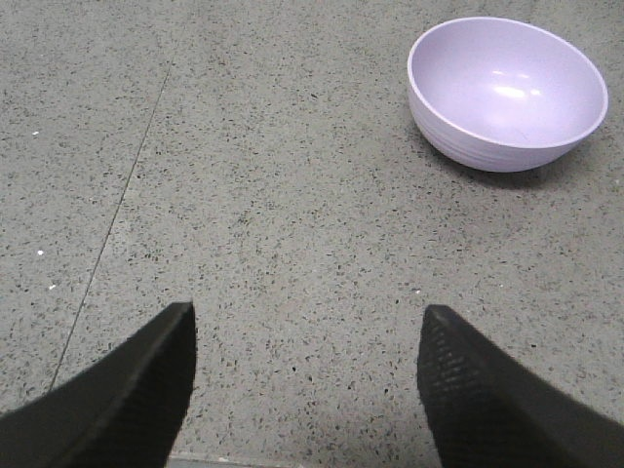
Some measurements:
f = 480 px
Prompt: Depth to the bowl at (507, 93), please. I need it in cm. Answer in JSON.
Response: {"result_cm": 38.0}

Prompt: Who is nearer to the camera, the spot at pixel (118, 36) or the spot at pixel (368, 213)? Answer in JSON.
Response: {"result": "spot at pixel (368, 213)"}

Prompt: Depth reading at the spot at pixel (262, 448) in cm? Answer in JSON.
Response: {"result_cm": 24.8}

